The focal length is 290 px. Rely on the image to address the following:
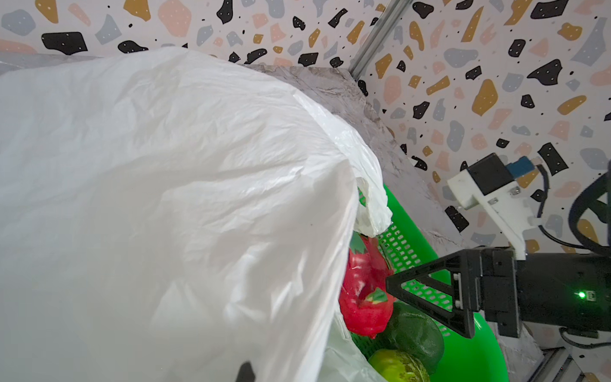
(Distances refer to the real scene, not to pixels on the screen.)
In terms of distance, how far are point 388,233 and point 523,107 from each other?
0.382 metres

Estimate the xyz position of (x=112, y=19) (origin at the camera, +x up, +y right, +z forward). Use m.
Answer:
(0.248, -0.299, 0.421)

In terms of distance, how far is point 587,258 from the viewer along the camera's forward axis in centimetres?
25.9

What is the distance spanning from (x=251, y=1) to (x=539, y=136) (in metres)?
0.565

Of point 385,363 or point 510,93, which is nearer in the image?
point 385,363

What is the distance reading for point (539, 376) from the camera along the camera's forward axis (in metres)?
0.543

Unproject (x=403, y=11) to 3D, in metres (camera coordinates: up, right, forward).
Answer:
(0.382, 0.215, 0.734)

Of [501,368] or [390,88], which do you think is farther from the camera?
[390,88]

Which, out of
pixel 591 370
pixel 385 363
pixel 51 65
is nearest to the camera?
pixel 385 363

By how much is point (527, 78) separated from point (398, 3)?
304 millimetres

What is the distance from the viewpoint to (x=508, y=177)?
297 mm

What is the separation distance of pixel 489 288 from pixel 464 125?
49.7cm

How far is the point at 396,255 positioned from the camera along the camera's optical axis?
426 millimetres

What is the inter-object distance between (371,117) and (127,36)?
0.528 m

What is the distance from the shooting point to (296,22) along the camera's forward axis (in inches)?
24.61

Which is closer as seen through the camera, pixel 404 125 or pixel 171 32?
pixel 171 32

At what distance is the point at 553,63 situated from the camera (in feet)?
1.886

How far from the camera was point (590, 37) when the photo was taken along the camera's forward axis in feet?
1.785

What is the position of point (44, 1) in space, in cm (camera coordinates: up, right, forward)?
(24.2, -35.4, 35.8)

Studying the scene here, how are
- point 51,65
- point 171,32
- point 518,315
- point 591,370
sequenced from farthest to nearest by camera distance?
1. point 591,370
2. point 171,32
3. point 51,65
4. point 518,315

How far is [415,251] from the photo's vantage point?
41.9cm

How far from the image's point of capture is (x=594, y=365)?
0.588m

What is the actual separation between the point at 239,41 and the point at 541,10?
1.725ft
